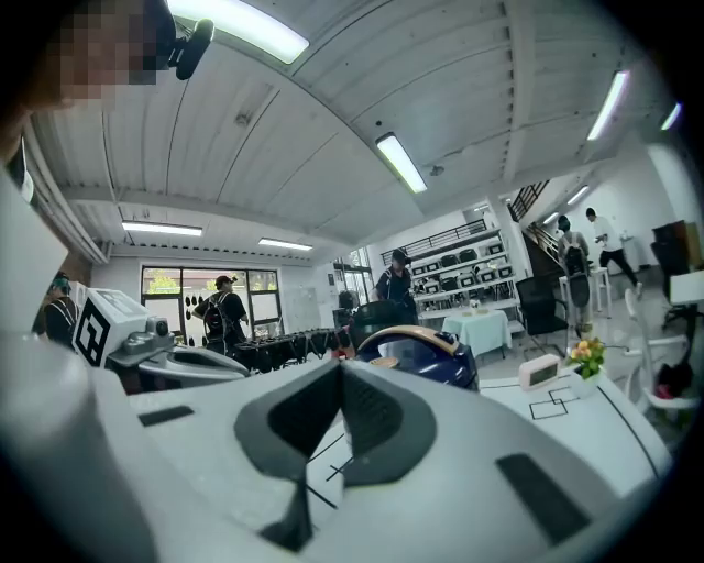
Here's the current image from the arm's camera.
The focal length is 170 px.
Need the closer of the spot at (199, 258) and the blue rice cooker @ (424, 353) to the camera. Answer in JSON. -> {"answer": "blue rice cooker @ (424, 353)"}
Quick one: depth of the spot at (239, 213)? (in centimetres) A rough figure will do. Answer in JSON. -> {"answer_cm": 223}
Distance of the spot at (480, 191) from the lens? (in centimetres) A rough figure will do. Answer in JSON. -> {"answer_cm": 250}
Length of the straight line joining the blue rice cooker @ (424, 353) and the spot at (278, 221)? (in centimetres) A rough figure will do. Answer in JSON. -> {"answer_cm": 304}
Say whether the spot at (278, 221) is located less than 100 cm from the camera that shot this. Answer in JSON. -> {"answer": false}
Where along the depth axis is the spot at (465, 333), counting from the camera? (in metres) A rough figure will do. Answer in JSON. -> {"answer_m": 1.64}
